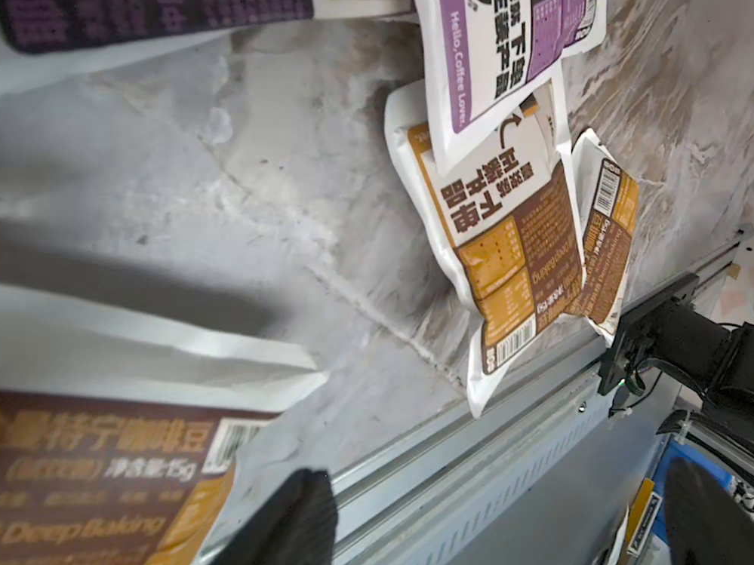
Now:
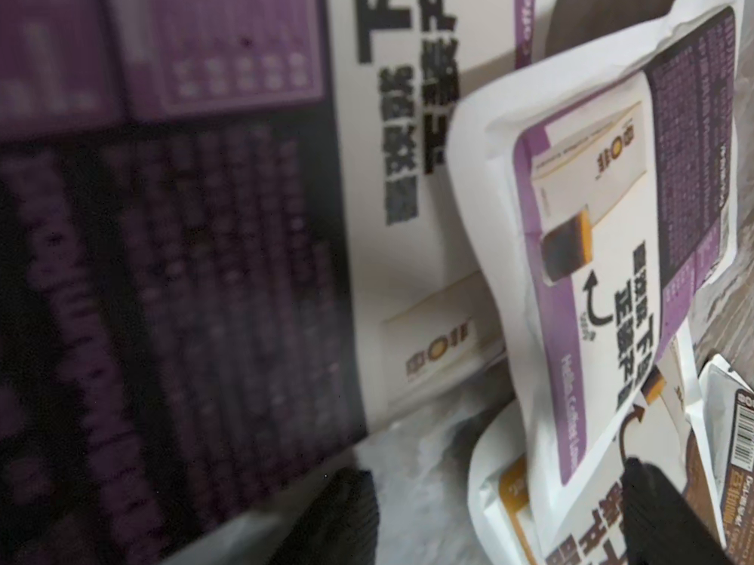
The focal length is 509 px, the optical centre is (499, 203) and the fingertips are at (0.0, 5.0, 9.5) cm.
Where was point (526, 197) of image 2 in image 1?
out of view
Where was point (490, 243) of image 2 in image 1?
out of view
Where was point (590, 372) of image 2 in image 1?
[473, 39]
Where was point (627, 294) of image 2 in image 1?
out of view
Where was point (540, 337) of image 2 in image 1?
out of view
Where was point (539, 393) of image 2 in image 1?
[436, 39]
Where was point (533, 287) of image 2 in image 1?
out of view
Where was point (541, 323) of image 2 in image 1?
out of view
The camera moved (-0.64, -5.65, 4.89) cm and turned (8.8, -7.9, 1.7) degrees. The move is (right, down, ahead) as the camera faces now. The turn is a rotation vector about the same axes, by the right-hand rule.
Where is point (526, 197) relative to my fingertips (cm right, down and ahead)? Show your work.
Match in image 1: out of view, so can't triangulate
Estimated depth ≈ 8.7 cm
Right of the camera = (x - centre x) · depth / focal length = (526 - 499) · 8.7 / 509 = 0.5 cm
Down from the camera = (y - centre y) · depth / focal length = (197 - 203) · 8.7 / 509 = -0.1 cm
From the fingertips = (right, down, depth) - fingertips = (0.5, -0.1, 8.7) - (0.0, 5.0, 9.5) = (0.5, -5.1, -0.8) cm
If I closed now, would that point be between the fingertips? no
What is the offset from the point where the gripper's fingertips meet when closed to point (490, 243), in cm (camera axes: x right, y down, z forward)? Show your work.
Match in image 1: out of view, so can't triangulate
Estimated depth ≈ 8.3 cm
Right of the camera = (x - centre x) · depth / focal length = (490 - 499) · 8.3 / 509 = -0.1 cm
Down from the camera = (y - centre y) · depth / focal length = (243 - 203) · 8.3 / 509 = 0.7 cm
From the fingertips = (right, down, depth) - fingertips = (-0.1, 0.7, 8.3) - (0.0, 5.0, 9.5) = (-0.1, -4.3, -1.2) cm
If I closed now, would that point be between the fingertips? no
